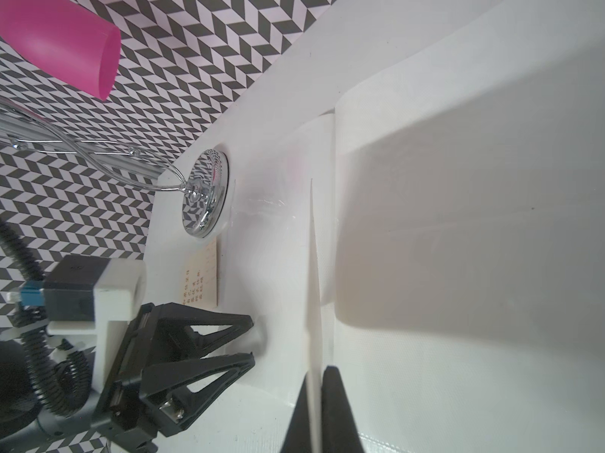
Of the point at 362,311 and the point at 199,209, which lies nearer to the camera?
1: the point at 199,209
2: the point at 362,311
2
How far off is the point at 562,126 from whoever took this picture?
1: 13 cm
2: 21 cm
1
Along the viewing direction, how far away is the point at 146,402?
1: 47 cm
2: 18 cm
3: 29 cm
2
